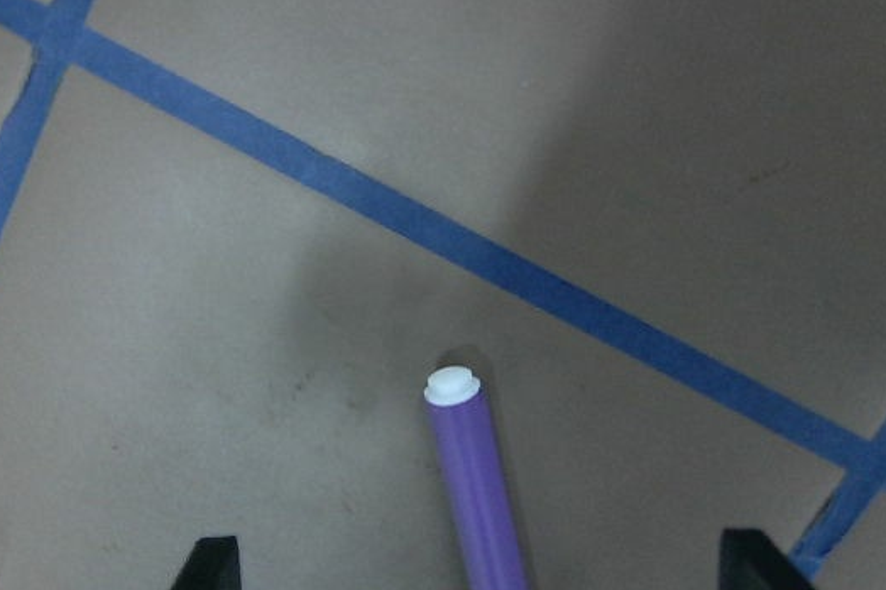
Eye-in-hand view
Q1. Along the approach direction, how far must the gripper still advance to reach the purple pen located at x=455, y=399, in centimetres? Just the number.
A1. 4.3

